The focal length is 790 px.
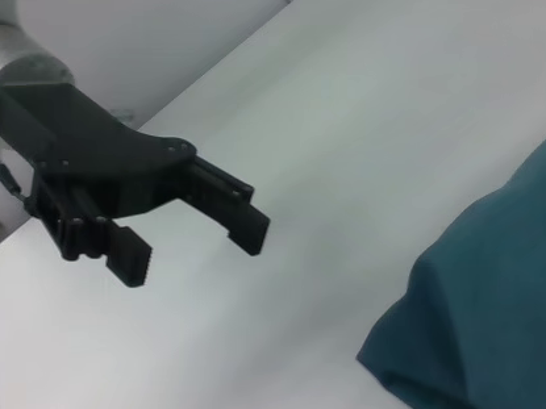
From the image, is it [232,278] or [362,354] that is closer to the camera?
[362,354]

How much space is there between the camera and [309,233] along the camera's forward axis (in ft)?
1.720

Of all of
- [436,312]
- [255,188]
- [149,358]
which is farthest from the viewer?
[255,188]

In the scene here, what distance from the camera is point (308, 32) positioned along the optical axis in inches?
30.58

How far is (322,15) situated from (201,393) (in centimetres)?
44.5

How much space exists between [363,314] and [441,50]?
0.251 metres

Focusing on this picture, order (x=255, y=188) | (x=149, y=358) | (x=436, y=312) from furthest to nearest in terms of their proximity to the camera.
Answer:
(x=255, y=188) > (x=149, y=358) > (x=436, y=312)

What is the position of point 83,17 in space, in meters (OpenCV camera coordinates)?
(-0.192, -0.190, 0.799)

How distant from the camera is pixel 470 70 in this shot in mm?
557

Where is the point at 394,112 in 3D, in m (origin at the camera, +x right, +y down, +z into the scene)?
(0.087, -0.066, 0.574)

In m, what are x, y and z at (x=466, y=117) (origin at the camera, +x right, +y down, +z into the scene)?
(0.124, -0.056, 0.518)

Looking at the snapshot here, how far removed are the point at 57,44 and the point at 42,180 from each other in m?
0.500

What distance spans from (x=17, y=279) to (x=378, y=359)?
0.458m

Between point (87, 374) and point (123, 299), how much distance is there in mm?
68

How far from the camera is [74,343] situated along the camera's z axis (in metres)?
0.593

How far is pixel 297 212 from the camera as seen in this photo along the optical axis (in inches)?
21.70

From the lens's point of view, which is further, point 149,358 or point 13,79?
point 149,358

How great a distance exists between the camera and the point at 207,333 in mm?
508

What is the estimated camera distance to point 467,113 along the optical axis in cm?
52.1

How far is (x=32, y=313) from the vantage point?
2.194ft

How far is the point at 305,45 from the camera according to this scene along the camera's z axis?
75.4 cm

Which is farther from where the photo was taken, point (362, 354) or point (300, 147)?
point (300, 147)

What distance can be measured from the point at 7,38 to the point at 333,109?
0.293m
